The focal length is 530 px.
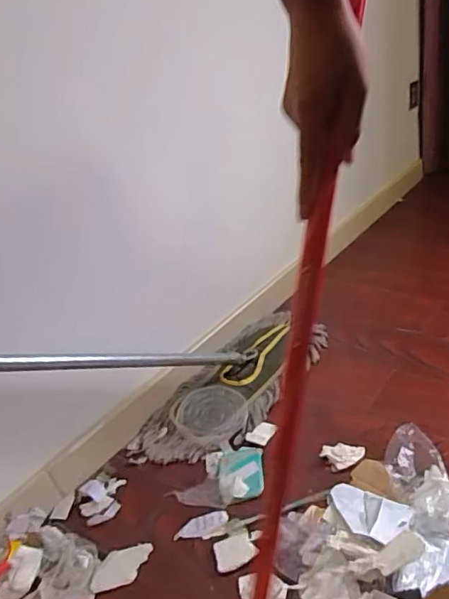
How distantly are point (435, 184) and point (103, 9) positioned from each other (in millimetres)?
1445

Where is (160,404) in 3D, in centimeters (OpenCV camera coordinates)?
(-10.6, 21.3, 110.0)

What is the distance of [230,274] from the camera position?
3.906 feet

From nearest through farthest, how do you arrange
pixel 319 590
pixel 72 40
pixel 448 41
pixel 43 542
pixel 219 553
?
pixel 319 590
pixel 219 553
pixel 43 542
pixel 72 40
pixel 448 41

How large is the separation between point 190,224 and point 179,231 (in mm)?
32

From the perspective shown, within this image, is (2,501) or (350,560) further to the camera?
(2,501)

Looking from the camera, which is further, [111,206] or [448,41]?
[448,41]

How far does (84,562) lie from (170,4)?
99.4 cm

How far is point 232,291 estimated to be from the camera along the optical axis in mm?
1188

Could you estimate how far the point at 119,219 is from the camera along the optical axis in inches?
41.72

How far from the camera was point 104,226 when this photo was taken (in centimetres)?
104.2

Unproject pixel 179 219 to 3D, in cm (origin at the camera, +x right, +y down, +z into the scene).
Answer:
(-7.1, -16.1, 113.5)

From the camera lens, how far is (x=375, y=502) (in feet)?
2.550

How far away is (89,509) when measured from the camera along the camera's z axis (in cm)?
92.7

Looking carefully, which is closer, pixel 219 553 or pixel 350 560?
pixel 350 560

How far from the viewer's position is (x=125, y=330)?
3.384 feet

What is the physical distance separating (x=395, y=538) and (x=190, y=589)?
0.990 feet

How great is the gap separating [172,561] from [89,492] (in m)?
0.210

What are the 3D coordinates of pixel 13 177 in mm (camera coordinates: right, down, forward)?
(-305, -187, 913)

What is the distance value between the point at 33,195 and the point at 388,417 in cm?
73.0

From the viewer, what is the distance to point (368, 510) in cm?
77.4

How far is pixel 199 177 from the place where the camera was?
3.810ft

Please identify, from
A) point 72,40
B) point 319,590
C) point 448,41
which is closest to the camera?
point 319,590
